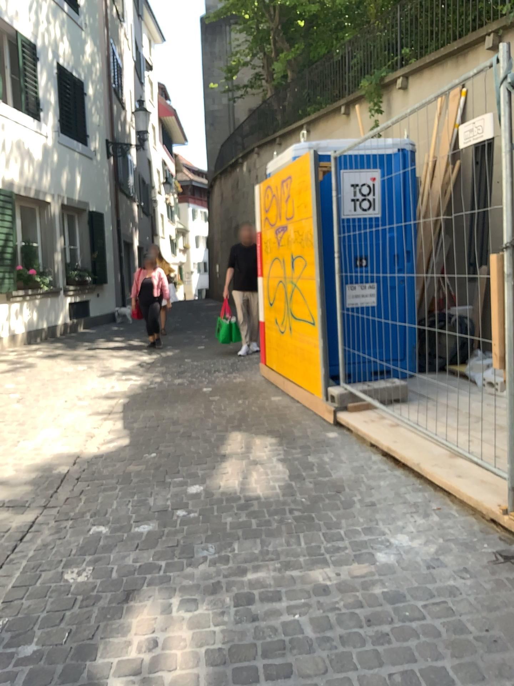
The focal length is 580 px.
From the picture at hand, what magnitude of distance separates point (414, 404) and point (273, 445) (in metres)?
1.12

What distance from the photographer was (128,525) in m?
2.98

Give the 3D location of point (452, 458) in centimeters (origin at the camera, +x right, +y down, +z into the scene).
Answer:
(108, 65, 321)

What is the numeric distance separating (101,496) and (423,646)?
2.06 m

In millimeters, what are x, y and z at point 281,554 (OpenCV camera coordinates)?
(103, 958, 2592)

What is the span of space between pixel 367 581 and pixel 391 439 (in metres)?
1.51

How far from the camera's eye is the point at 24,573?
256 centimetres

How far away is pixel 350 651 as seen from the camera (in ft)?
6.34

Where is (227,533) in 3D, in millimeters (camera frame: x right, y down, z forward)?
(-150, 942, 2834)

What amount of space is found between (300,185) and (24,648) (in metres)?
3.78

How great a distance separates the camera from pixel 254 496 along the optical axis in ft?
10.7

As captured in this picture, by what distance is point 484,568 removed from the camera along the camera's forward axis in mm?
2396

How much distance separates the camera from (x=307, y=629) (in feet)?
6.74

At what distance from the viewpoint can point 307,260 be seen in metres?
4.88

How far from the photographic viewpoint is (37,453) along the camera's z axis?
4.21 m

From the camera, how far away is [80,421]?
16.4 feet

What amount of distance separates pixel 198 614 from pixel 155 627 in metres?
0.17
